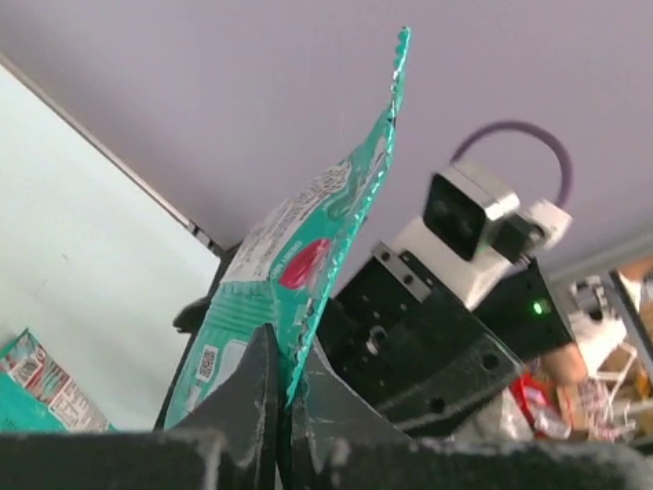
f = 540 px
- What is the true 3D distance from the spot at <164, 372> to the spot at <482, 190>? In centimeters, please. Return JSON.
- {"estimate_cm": 44.3}
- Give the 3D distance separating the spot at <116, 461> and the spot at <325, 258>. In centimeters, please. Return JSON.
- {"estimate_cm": 10.0}
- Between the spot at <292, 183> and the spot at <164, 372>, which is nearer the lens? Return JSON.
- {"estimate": "spot at <164, 372>"}
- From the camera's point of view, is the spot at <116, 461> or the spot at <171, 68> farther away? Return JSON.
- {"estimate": "spot at <171, 68>"}
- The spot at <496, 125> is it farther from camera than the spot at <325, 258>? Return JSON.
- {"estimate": true}
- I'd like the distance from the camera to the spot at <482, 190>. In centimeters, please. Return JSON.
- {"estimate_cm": 27.8}
